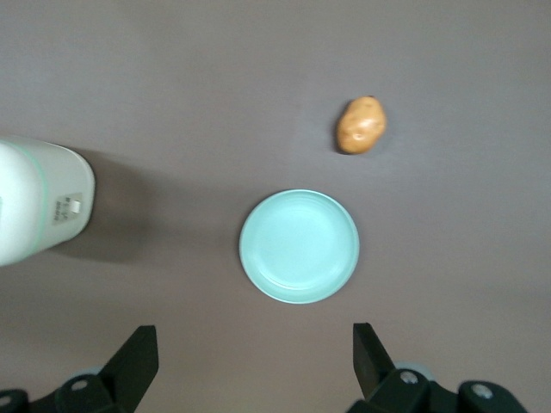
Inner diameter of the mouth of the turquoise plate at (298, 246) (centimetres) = 18.7
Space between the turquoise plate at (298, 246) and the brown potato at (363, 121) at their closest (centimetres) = 7.7
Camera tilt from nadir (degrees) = 8
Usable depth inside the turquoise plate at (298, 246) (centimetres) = 1.3
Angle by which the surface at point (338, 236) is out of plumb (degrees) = 79
